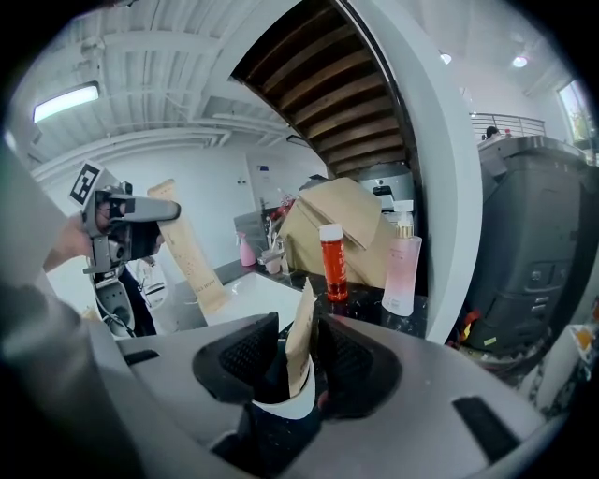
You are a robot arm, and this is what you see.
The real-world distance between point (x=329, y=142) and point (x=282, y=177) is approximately 158 centimeters.
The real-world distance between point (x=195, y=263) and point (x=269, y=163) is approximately 325 centimeters.
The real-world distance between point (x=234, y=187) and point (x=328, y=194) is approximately 251 centimeters.
